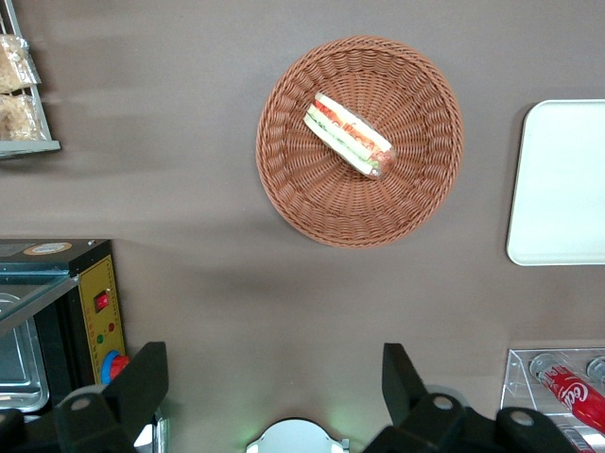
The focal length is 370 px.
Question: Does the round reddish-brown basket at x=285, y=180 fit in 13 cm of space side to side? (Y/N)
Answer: N

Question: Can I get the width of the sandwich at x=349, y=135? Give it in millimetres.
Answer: 52 mm

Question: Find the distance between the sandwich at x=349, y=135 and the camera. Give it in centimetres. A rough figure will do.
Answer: 48 cm

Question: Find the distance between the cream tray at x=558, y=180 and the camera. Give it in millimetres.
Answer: 585 mm

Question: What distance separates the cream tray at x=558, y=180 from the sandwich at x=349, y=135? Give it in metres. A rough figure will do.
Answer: 0.37 m

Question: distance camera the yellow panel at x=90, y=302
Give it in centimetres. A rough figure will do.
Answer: 54 cm

